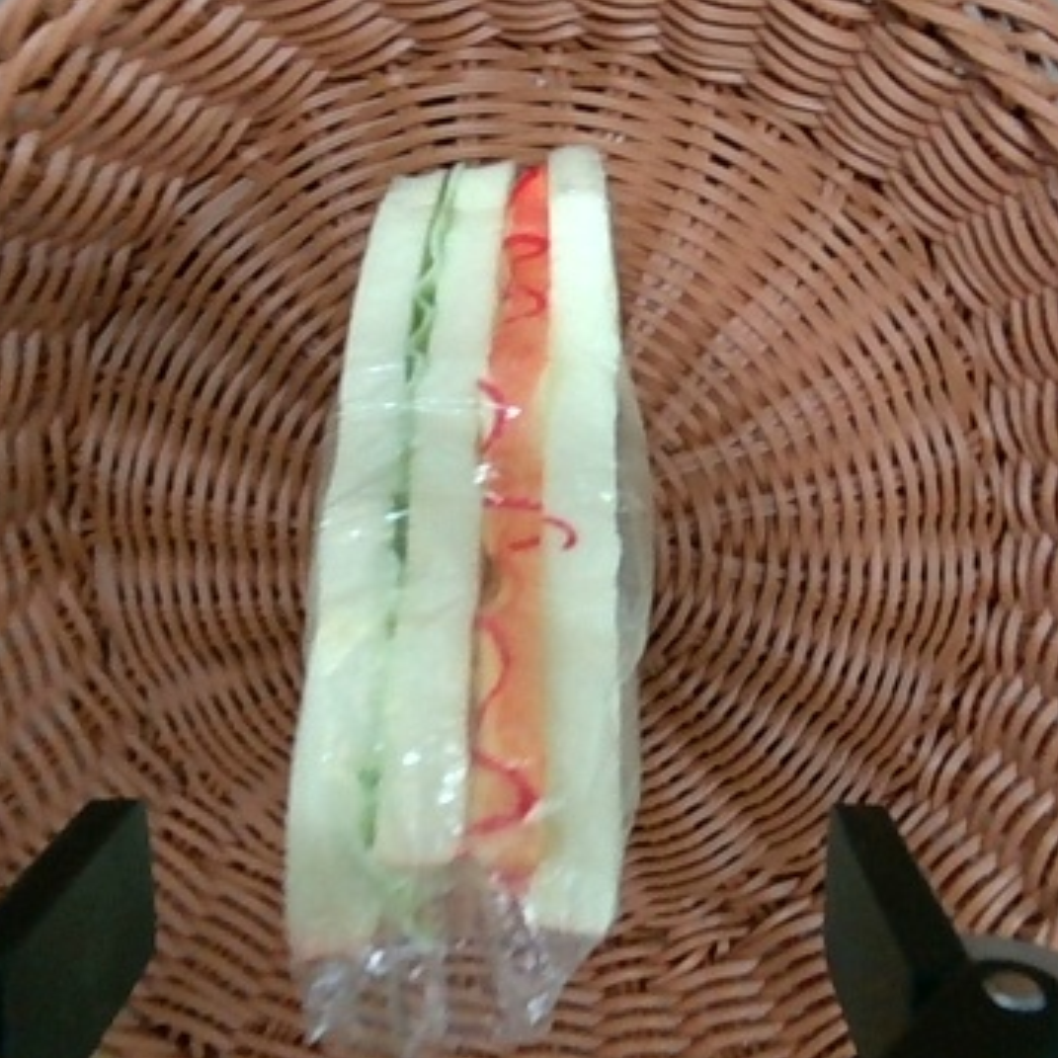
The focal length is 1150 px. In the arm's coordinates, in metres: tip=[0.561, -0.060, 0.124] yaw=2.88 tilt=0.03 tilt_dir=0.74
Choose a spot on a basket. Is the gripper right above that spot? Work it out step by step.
Basket: at (961, 262)
Spot straight below the gripper: (497, 822)
Gap right in the image: about 0.094 m
Gap up in the image: about 0.075 m
Image right, in the arm's axes = (cos(yaw), sin(yaw)) = (cos(2.88), sin(2.88)) = (-0.966, 0.259)
Image up, in the arm's axes = (-sin(yaw), cos(yaw)) = (-0.259, -0.966)
Move = gap right * image right + gap up * image up = 0.094 * (-0.966, 0.259) + 0.075 * (-0.259, -0.966) = (-0.110, -0.048) m
Goal = tip + move = (0.561, -0.060) + (-0.110, -0.048) = (0.451, -0.108) m
Distance to move = sqrt((-0.110)^2 + (-0.048)^2) = 0.120 m
Lined up (within 0.02 m)? 0.120 >= 0.02, so no
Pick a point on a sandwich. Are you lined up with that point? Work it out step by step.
Sandwich: at (472, 617)
Spot straight below the gripper: (497, 822)
Gap right in the image: about -0.005 m
Gap up in the image: about 0.025 m
Image right, in the arm's axes = (cos(yaw), sin(yaw)) = (cos(2.88), sin(2.88)) = (-0.966, 0.259)
Image up, in the arm's axes = (-sin(yaw), cos(yaw)) = (-0.259, -0.966)
Move = gap right * image right + gap up * image up = -0.005 * (-0.966, 0.259) + 0.025 * (-0.259, -0.966) = (-0.002, -0.025) m
Goal = tip + move = (0.561, -0.060) + (-0.002, -0.025) = (0.559, -0.085) m
Distance to move = sqrt((-0.002)^2 + (-0.025)^2) = 0.025 m
Lined up (within 0.02 m)? 0.025 >= 0.02, so no
